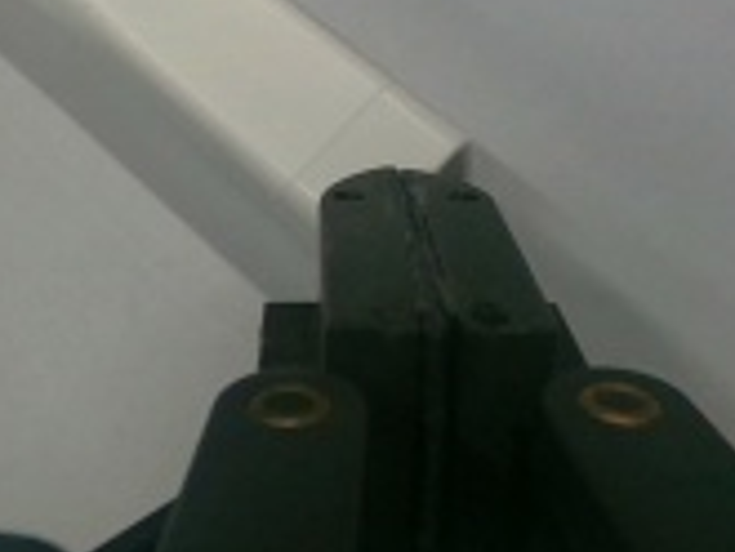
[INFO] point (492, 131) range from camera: 13.0cm
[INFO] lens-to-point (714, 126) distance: 12.7cm
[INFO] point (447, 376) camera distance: 8.0cm
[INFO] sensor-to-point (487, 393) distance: 7.8cm
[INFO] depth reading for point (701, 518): 6.3cm
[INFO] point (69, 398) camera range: 12.4cm
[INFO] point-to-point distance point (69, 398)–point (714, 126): 9.1cm
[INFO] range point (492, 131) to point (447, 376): 5.8cm
